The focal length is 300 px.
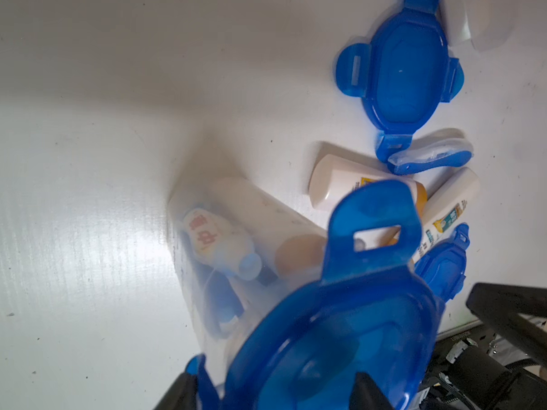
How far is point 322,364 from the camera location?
0.087 metres

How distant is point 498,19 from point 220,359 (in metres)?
0.344

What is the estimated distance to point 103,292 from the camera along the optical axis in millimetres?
196

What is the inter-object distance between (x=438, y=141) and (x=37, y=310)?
0.332 meters

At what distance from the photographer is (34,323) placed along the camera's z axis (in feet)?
0.601

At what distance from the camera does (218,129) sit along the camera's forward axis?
196mm

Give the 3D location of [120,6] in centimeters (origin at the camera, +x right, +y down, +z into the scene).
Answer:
(-7.7, -9.3, 15.6)

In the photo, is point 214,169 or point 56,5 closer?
point 56,5

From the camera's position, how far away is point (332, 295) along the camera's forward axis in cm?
8.4

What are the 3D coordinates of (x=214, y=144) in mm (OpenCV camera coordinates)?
(-38, -36, 198)

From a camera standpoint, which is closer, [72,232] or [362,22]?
[72,232]

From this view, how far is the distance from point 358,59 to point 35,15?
7.37 inches

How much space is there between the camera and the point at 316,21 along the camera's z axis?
0.203 m

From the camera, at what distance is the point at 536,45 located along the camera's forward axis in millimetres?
308

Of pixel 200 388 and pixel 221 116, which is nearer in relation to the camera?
pixel 200 388

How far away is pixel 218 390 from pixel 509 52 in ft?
1.206

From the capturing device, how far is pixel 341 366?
0.092m
